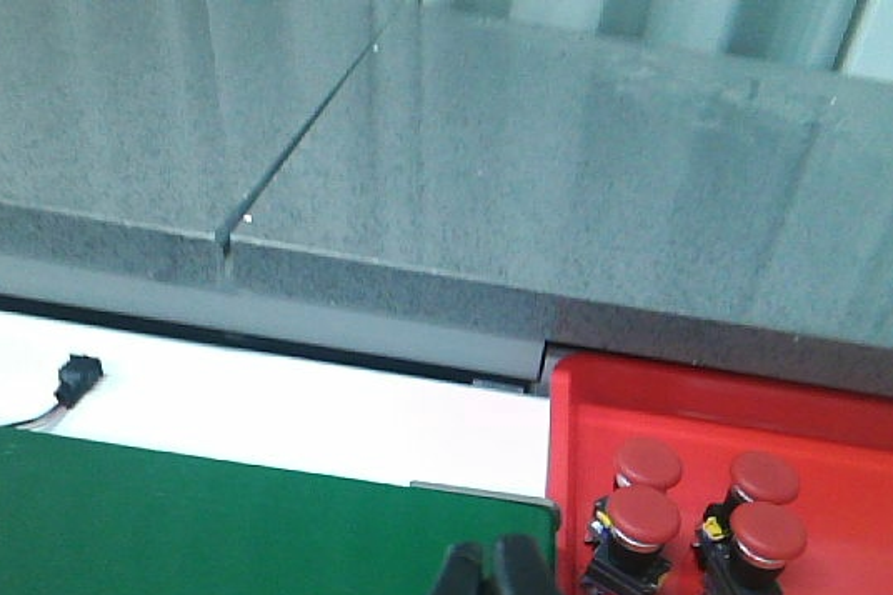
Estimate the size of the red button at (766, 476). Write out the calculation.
True span ~ 3.6 cm
Opposite edges: (730, 470), (799, 483)
Apparent span = sqrt((799 - 730)**2 + (483 - 470)**2) = 70 px
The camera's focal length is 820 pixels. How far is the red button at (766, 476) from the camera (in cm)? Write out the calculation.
Distance from the camera = focal length * true span / apparent span = 820 * 3.6 / 70 = 42.2 cm
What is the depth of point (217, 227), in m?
0.55
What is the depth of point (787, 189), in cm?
72.4
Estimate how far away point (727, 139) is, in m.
0.81
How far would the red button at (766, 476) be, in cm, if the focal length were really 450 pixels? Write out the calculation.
Distance from the camera = focal length * true span / apparent span = 450 * 3.6 / 70 = 23.1 cm
